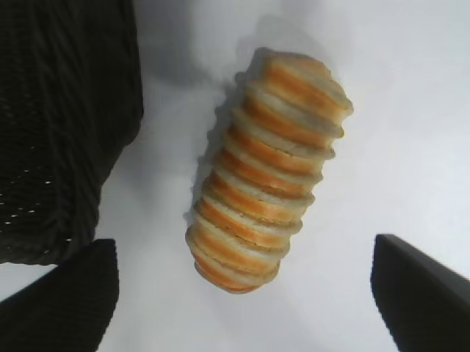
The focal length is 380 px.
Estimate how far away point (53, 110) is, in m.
0.15
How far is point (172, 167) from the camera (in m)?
0.27
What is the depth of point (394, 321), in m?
0.11
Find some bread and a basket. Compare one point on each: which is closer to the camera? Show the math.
Bread: at (252, 205), depth ~ 22.3 cm
Basket: at (70, 86), depth ~ 15.0 cm
Depths: 15.0 < 22.3
Answer: basket
